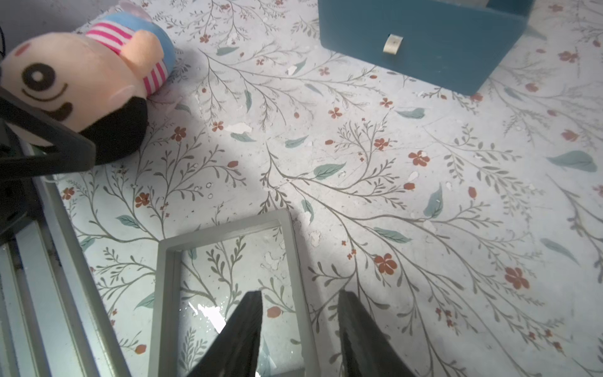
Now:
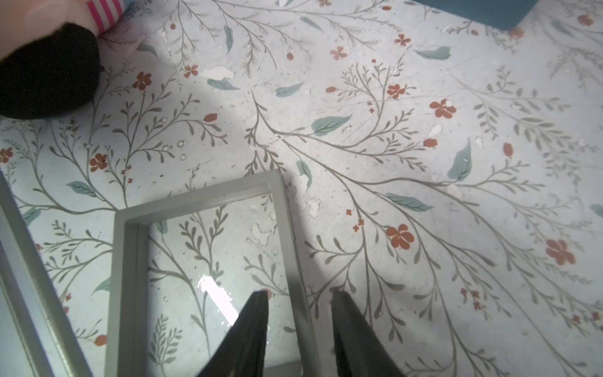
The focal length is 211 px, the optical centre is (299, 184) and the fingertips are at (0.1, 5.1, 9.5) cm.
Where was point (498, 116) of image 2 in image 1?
[464, 164]
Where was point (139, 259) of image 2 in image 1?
[174, 280]
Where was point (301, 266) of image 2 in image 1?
[305, 288]
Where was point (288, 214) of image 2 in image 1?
[294, 244]
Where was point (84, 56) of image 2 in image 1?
[138, 118]
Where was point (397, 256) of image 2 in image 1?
[383, 280]
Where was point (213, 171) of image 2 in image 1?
[234, 208]
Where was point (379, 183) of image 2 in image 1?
[368, 219]
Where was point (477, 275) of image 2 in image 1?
[449, 297]
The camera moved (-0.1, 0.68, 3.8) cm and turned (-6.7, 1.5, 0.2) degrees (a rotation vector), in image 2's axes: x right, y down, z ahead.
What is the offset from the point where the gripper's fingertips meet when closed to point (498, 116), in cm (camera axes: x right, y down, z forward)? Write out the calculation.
Match in image 1: (464, 164)
Lens distortion: small
Without the rotation = (464, 164) rotated by (6.7, -1.5, -0.2) degrees = (458, 139)
Parallax in x = 458 - 498 = -40 px
Pixels from centre = 458 - 299 = 159 px
Depth = (focal length * move right - pixels from centre * move ahead) / parallax = (211 * (-0.1) - 159 * 3.8) / (-40) = (-21.1 - 604.2) / (-40) = -625.3 / (-40) = 15.6 cm
Right of the camera ~ 14.8 cm
Down from the camera ~ -4.7 cm
Offset = (right, down, depth) - fingertips = (14.8, -4.7, 15.6) - (0.1, 5.1, 9.5) = (14.7, -9.8, 6.1) cm
Between the fingers? no
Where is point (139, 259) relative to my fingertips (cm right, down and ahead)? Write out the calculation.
Match in image 1: (174, 280)
Lens distortion: small
Without the rotation = (174, 280) rotated by (6.7, -1.5, -0.2) degrees = (173, 253)
Parallax in x = 173 - 139 = 34 px
Pixels from centre = 173 - 299 = -126 px
Depth = (focal length * move right - pixels from centre * move ahead) / parallax = (211 * (-0.1) - (-126) * 3.8) / 34 = (-21.1 - (-478.8)) / 34 = 457.7 / 34 = 13.5 cm
Right of the camera ~ -10.2 cm
Down from the camera ~ 4.5 cm
Offset = (right, down, depth) - fingertips = (-10.2, 4.5, 13.5) - (0.1, 5.1, 9.5) = (-10.3, -0.6, 4.0) cm
Between the fingers? no
